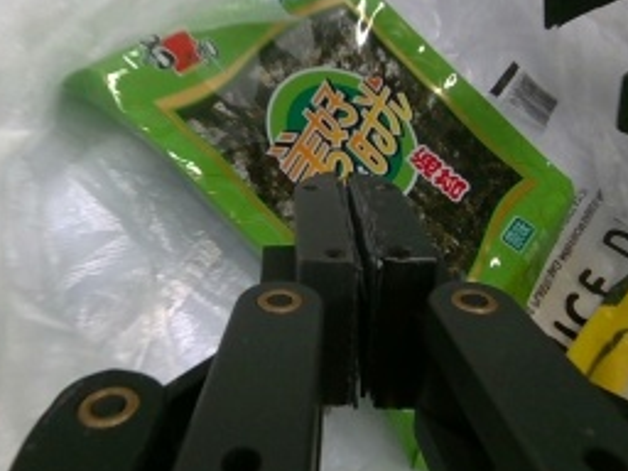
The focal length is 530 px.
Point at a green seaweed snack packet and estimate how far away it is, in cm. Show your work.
Position in the image: (295, 87)
Endpoints: (197, 19), (525, 296)
Span in pixels = sqrt((525 - 197)^2 + (296 - 19)^2) = 429 px
True span ≈ 13.4 cm
Distance = focal length * true span / span in pixels = 530 * 13.4 / 429 = 16.6 cm
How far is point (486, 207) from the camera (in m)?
0.168
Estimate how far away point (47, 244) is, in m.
0.145
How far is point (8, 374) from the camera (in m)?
0.128
